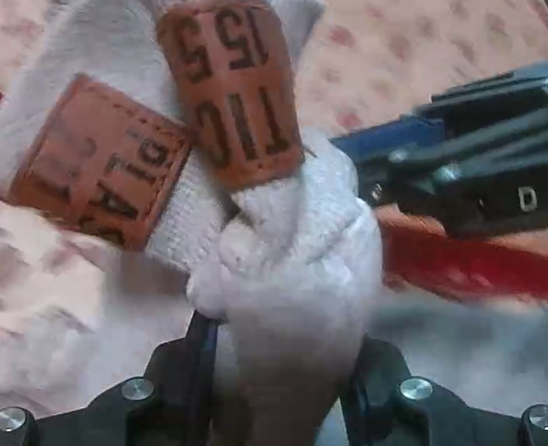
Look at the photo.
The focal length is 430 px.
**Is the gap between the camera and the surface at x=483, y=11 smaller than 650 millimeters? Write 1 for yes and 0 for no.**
1

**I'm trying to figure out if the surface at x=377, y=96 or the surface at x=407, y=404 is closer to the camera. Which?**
The surface at x=407, y=404, by the look of it.

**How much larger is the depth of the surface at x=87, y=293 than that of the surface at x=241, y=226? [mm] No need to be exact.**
I'd say 226 millimeters.

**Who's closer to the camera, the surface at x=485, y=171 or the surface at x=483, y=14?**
I'd say the surface at x=485, y=171.

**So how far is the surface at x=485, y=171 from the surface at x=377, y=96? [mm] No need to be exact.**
Just about 433 millimeters.

